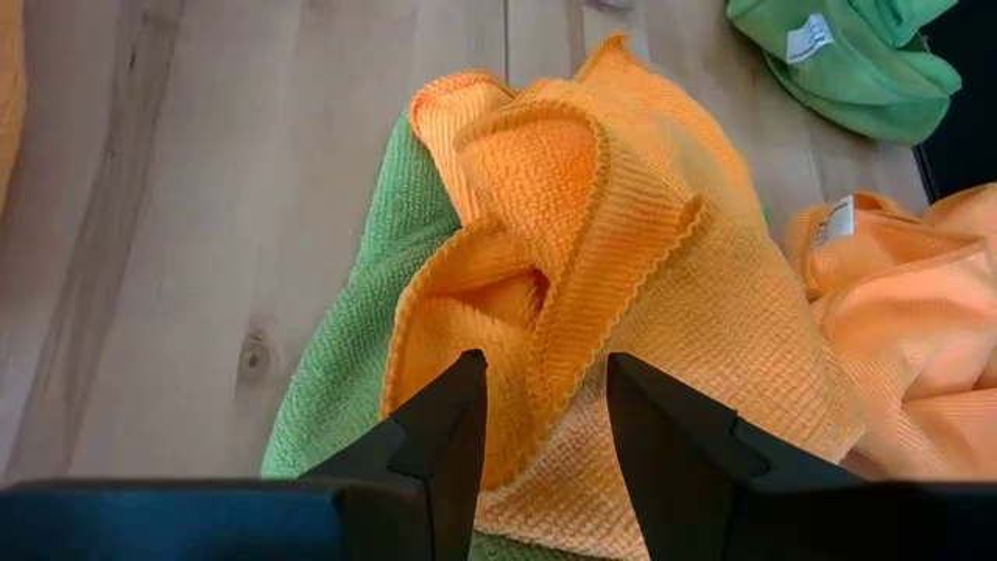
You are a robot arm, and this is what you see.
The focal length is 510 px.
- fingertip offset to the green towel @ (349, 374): left 5.3 centimetres / down 1.7 centimetres / forward 2.8 centimetres
